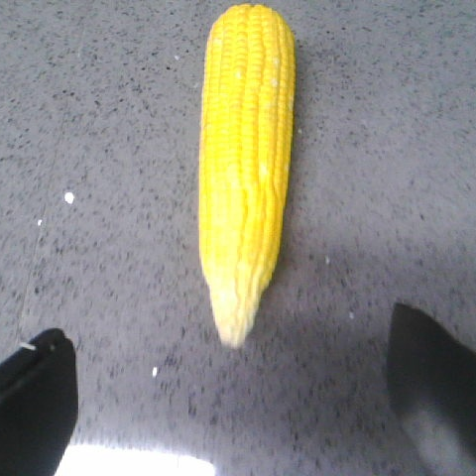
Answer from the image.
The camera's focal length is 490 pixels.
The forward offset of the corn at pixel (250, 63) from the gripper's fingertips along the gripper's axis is 17 cm.
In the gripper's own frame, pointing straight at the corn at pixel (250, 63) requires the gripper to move up.
